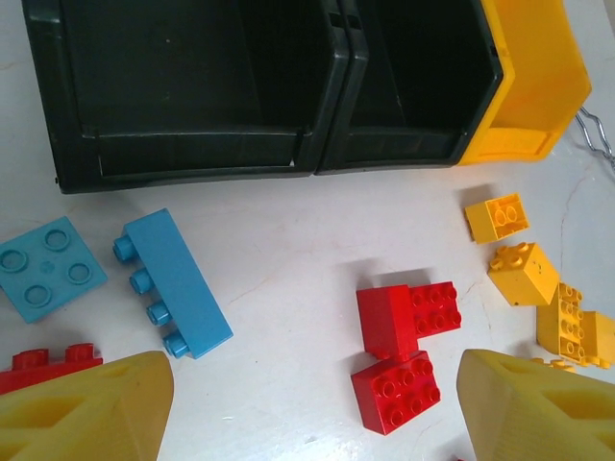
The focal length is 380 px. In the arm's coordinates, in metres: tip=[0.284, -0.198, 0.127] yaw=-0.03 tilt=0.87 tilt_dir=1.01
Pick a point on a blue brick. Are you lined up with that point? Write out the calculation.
Blue brick: at (173, 284)
Where the gripper would land if it went straight down: (199, 354)
Gap right in the picture ≈ -0.021 m
Gap up in the picture ≈ 0.029 m
Picture right, in the arm's axes = (cos(yaw), sin(yaw)) = (cos(-0.03), sin(-0.03)) = (1.000, -0.030)
Picture up, in the arm's axes = (-sin(yaw), cos(yaw)) = (0.030, 1.000)
Move = gap right × picture right + gap up × picture up = -0.021 × (1.000, -0.030) + 0.029 × (0.030, 1.000) = (-0.020, 0.030) m
Target = tip + move = (0.284, -0.198) + (-0.020, 0.030) = (0.264, -0.168) m
Distance to move = √((-0.020)² + 0.030²) = 0.036 m
Lined up (within 0.02 m)? 0.036 ≥ 0.02, so no
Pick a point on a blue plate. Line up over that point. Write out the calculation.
Blue plate: at (43, 267)
Where the gripper would land if it went straight down: (199, 354)
Gap right in the picture ≈ -0.069 m
Gap up in the picture ≈ 0.035 m
Picture right, in the arm's axes = (cos(yaw), sin(yaw)) = (cos(-0.03), sin(-0.03)) = (1.000, -0.030)
Picture up, in the arm's axes = (-sin(yaw), cos(yaw)) = (0.030, 1.000)
Move = gap right × picture right + gap up × picture up = -0.069 × (1.000, -0.030) + 0.035 × (0.030, 1.000) = (-0.068, 0.037) m
Target = tip + move = (0.284, -0.198) + (-0.068, 0.037) = (0.216, -0.161) m
Distance to move = √((-0.068)² + 0.037²) = 0.077 m
Lined up before the move (within 0.02 m)? 0.077 ≥ 0.02, so no
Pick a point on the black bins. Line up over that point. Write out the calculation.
Black bins: at (193, 86)
Where the gripper would land if it went straight down: (199, 354)
Gap right in the picture ≈ -0.015 m
Gap up in the picture ≈ 0.145 m
Picture right, in the arm's axes = (cos(yaw), sin(yaw)) = (cos(-0.03), sin(-0.03)) = (1.000, -0.030)
Picture up, in the arm's axes = (-sin(yaw), cos(yaw)) = (0.030, 1.000)
Move = gap right × picture right + gap up × picture up = -0.015 × (1.000, -0.030) + 0.145 × (0.030, 1.000) = (-0.011, 0.145) m
Target = tip + move = (0.284, -0.198) + (-0.011, 0.145) = (0.273, -0.053) m
Distance to move = √((-0.011)² + 0.145²) = 0.145 m
Lined up before the move (within 0.02 m)? 0.145 ≥ 0.02, so no
